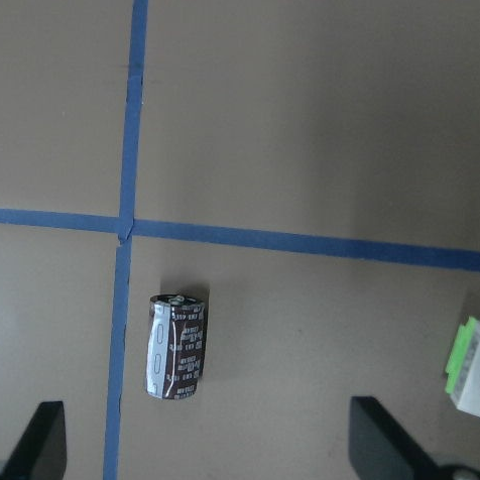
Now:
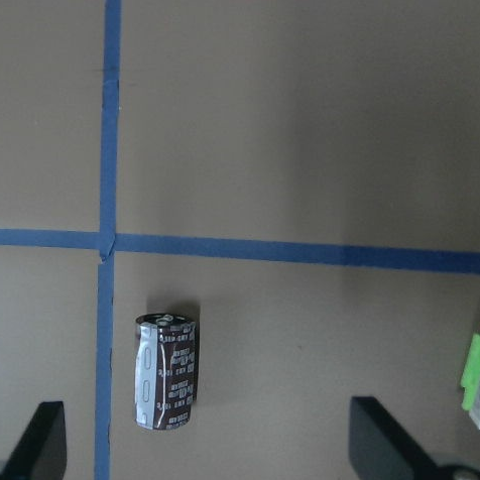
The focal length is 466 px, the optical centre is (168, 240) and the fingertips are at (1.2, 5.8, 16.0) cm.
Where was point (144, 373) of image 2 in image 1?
[156, 347]
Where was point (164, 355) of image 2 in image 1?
[175, 331]
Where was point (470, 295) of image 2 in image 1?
[458, 290]
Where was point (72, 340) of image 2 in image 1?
[89, 315]
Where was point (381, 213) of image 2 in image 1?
[384, 211]
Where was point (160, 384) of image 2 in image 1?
[170, 357]
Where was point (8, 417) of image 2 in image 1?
[27, 385]
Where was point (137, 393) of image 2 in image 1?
[149, 365]
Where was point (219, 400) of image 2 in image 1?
[223, 376]
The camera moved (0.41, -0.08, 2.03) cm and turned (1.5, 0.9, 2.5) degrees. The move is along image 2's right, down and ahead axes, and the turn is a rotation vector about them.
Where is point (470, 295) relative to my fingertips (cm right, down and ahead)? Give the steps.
Same point in image 1: (458, 290)
Lens distortion: small
With the camera's turn undone = (458, 290) rotated by (-1.5, -0.9, -2.5) degrees = (451, 289)
Disparity in x = 451 - 470 = -19 px
Pixels from centre = 451 - 168 = 283 px
Depth = (focal length × move right - pixels from centre × move ahead) / disparity = (466 × 0.41 - 283 × 2.03) / (-19) = (191.06 - 574.49) / (-19) = -383.43 / (-19) = 20.2 cm
Right of the camera = (x - centre x) × depth / focal length = (470 - 168) × 20.2 / 466 = 13.1 cm
Down from the camera = (y - centre y) × depth / focal length = (295 - 240) × 20.2 / 466 = 2.4 cm
From the fingertips = (right, down, depth) - fingertips = (13.1, 2.4, 20.2) - (1.2, 5.8, 16.0) = (11.9, -3.4, 4.2) cm
If I closed now, would that point be between the fingertips? no
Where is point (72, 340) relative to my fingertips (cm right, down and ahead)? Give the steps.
Same point in image 1: (89, 315)
Lens distortion: small
With the camera's turn undone = (89, 315) rotated by (-1.5, -0.9, -2.5) degrees = (85, 331)
Disparity in x = 85 - 72 = 13 px
Pixels from centre = 85 - 168 = -83 px
Depth = (focal length × move right - pixels from centre × move ahead) / disparity = (466 × 0.41 - (-83) × 2.03) / 13 = (191.06 - (-168.49)) / 13 = 359.55 / 13 = 27.7 cm
Right of the camera = (x - centre x) × depth / focal length = (72 - 168) × 27.7 / 466 = -5.7 cm
Down from the camera = (y - centre y) × depth / focal length = (340 - 240) × 27.7 / 466 = 5.9 cm
From the fingertips = (right, down, depth) - fingertips = (-5.7, 5.9, 27.7) - (1.2, 5.8, 16.0) = (-6.9, 0.1, 11.7) cm
If I closed now, would that point be between the fingertips? no
